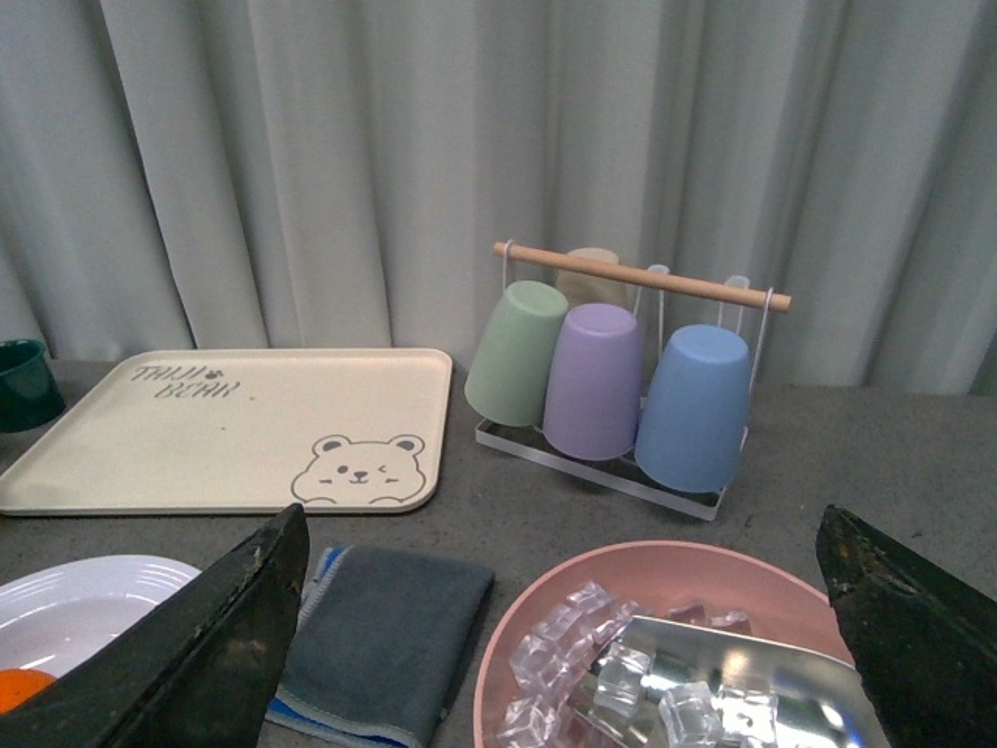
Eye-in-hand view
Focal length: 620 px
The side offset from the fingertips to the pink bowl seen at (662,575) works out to 8.3 cm right.
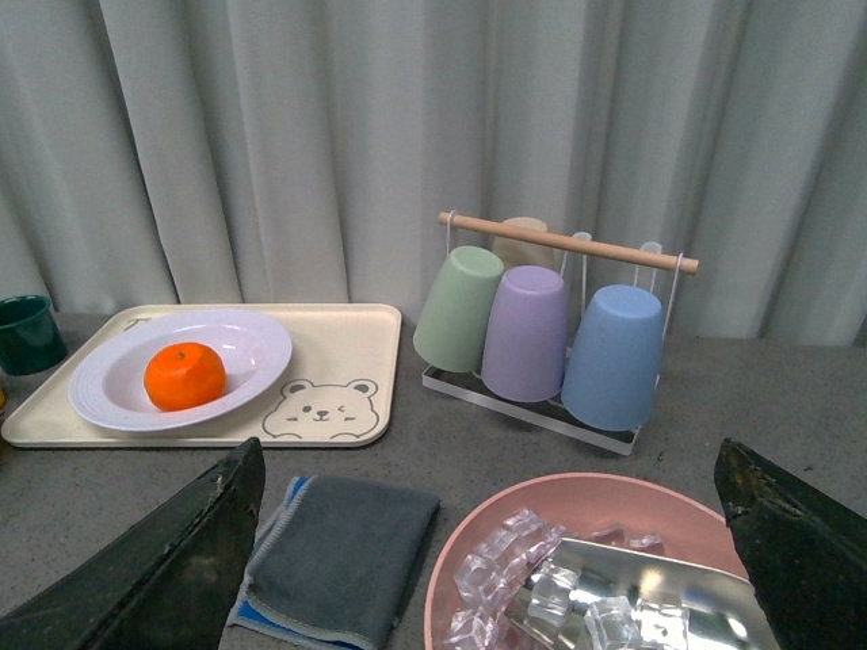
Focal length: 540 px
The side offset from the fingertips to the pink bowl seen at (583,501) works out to 8.7 cm right.
